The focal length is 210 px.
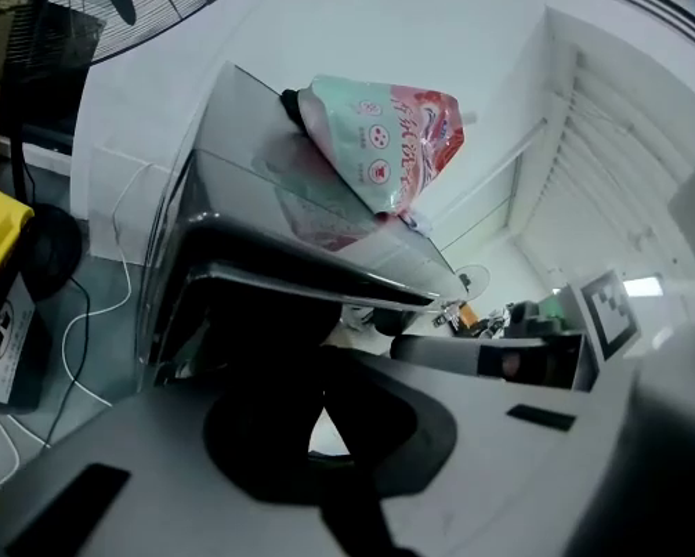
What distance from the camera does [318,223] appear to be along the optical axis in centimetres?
11.1

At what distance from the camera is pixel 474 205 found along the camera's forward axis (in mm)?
2457

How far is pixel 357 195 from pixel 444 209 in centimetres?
199.0

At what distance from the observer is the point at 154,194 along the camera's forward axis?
16.96 inches

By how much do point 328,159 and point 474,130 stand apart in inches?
58.68

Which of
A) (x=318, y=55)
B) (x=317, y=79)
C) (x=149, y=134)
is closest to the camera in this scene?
(x=317, y=79)

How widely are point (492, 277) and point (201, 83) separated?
5.78 meters

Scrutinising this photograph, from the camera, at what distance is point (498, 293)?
178.21 inches

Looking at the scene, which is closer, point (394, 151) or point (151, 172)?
point (394, 151)

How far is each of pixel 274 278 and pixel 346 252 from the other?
0.04m

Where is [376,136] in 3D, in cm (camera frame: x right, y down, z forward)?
(3.0, -12.8, 16.3)

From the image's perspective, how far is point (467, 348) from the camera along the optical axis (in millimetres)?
129

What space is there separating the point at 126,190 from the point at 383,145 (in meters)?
0.71

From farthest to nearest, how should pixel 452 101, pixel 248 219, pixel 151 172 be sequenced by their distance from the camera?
pixel 151 172 → pixel 452 101 → pixel 248 219

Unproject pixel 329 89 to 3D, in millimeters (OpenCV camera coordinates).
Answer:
(-11, -173, 144)

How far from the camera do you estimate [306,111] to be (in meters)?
0.17

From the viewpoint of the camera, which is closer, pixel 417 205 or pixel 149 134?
pixel 149 134

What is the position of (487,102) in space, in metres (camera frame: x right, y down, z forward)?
(0.897, -1.010, 0.892)

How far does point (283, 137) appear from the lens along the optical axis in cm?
14.4

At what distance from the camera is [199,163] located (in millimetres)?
53

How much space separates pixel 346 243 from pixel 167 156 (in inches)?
24.40

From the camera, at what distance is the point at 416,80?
650 mm

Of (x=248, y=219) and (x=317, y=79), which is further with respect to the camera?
(x=317, y=79)
